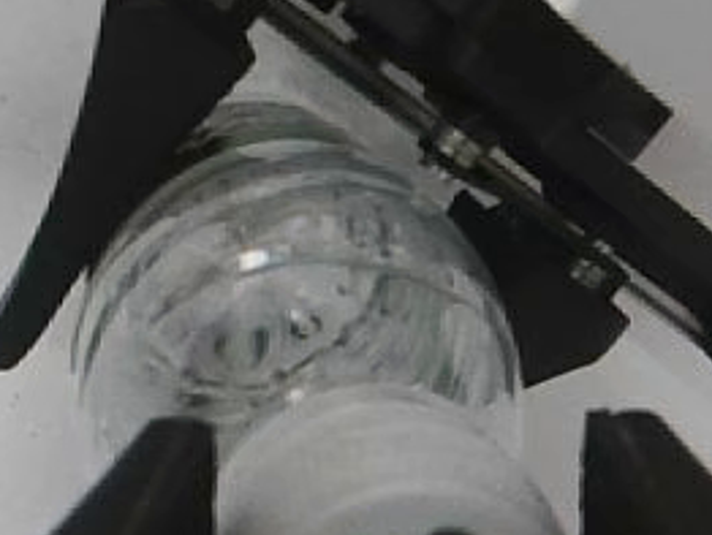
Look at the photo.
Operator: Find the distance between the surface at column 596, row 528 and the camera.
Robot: about 0.111m
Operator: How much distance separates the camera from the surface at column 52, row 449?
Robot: about 0.190m
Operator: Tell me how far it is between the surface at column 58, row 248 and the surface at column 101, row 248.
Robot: about 0.005m
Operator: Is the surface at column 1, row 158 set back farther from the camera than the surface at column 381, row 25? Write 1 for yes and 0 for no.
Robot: 1
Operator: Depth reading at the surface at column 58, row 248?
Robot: about 0.144m
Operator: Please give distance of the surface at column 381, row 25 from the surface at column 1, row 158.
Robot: about 0.072m
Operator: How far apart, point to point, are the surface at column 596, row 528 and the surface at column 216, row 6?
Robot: about 0.067m
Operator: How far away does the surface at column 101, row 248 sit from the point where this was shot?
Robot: about 0.143m
